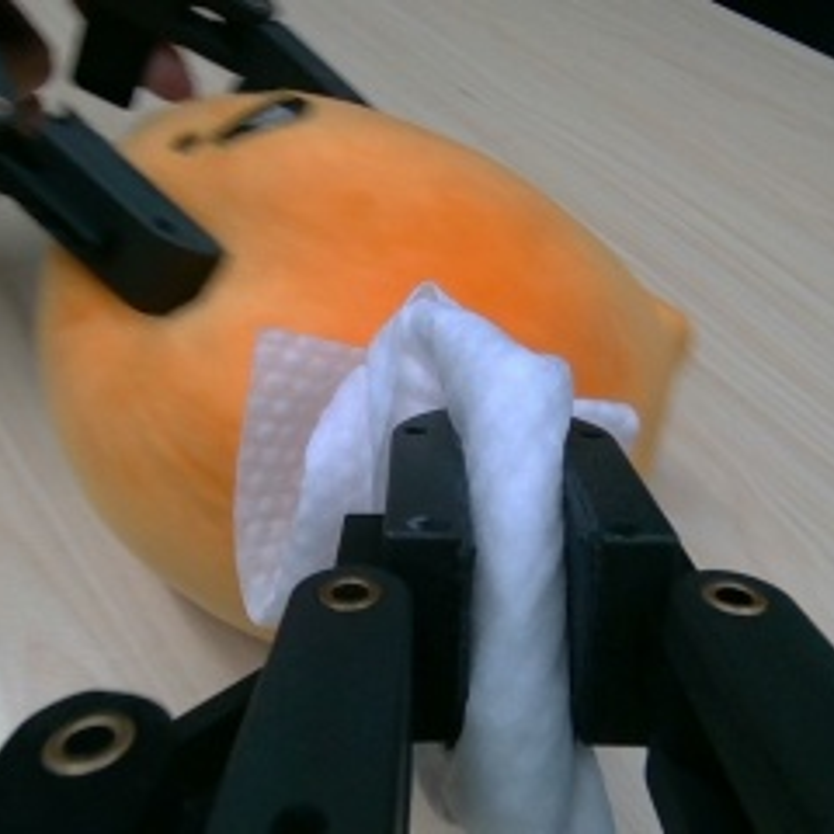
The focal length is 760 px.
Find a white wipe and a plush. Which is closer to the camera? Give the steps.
White wipe: pixel (509, 783), depth ≈ 7.6 cm
Plush: pixel (352, 206), depth ≈ 13.0 cm
Depths: 7.6 < 13.0
Closer: white wipe
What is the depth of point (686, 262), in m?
0.308
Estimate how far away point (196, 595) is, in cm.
15.4
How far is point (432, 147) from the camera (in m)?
0.144
